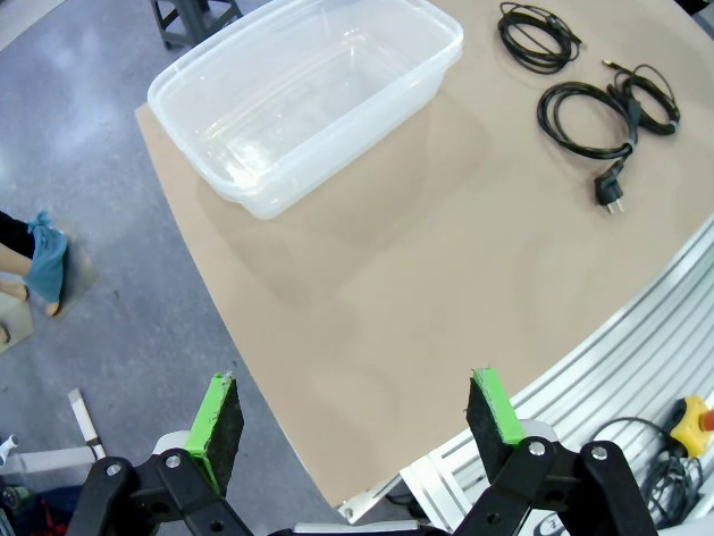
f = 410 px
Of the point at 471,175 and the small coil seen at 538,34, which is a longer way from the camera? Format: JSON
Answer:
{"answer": "small coil seen at 538,34"}
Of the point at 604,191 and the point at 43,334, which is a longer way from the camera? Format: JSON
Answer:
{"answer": "point at 43,334"}
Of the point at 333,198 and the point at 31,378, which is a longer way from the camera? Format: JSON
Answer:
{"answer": "point at 31,378"}
